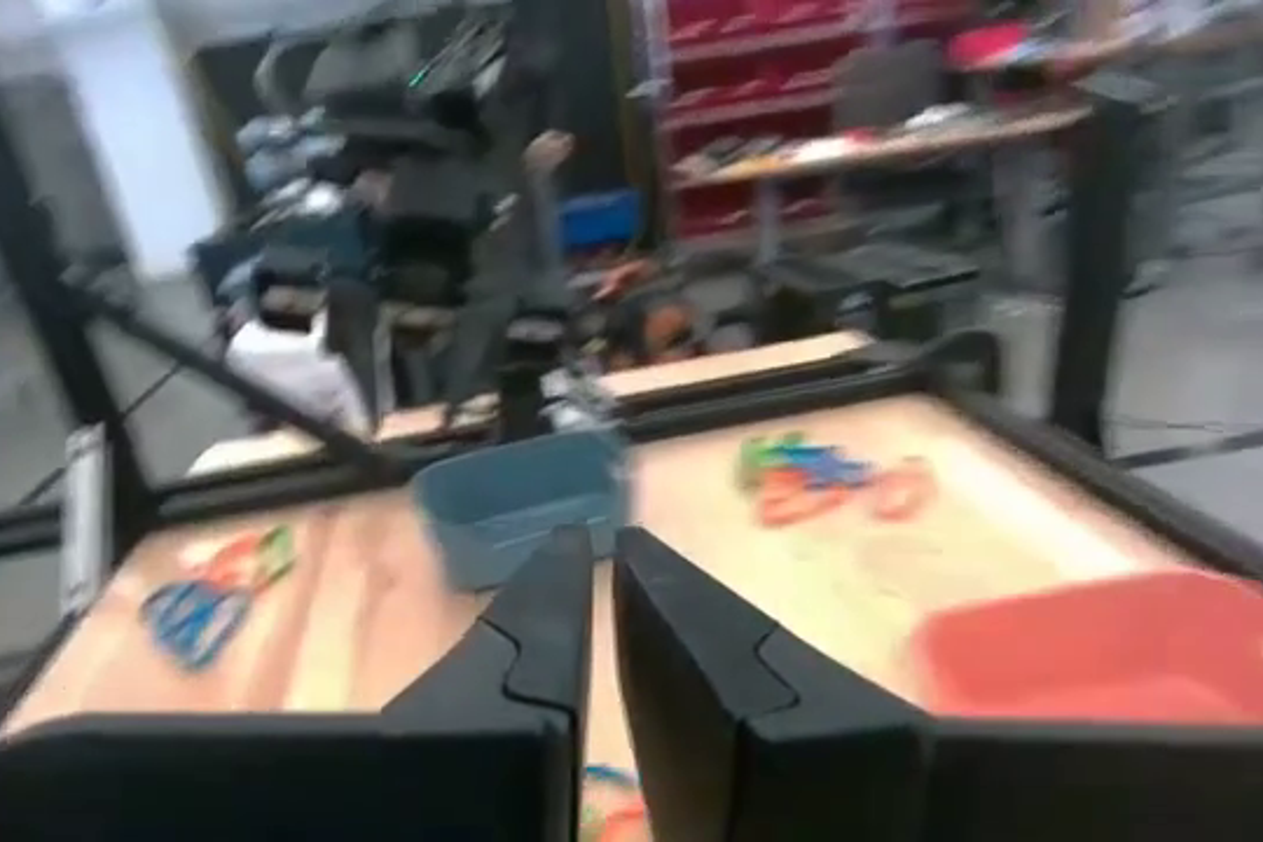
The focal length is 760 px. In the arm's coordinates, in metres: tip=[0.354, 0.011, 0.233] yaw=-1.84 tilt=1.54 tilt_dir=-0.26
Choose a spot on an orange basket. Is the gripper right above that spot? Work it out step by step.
Orange basket: at (1147, 646)
Spot straight below the gripper: below the picture
Offset right in the picture ≈ 0.240 m
Offset up in the picture ≈ 0.194 m
Picture right, in the arm's axes = (cos(yaw), sin(yaw)) = (cos(-1.84), sin(-1.84)) = (-0.266, -0.964)
Picture up, in the arm's axes = (-sin(yaw), cos(yaw)) = (0.964, -0.266)
Move = offset right × picture right + offset up × picture up = 0.240 × (-0.266, -0.964) + 0.194 × (0.964, -0.266) = (0.123, -0.283) m
Target = tip + move = (0.354, 0.011) + (0.123, -0.283) = (0.477, -0.272) m
Length of the move = √(0.123² + (-0.283)²) = 0.309 m
Lined up (within 0.02 m)? 0.309 ≥ 0.02, so no
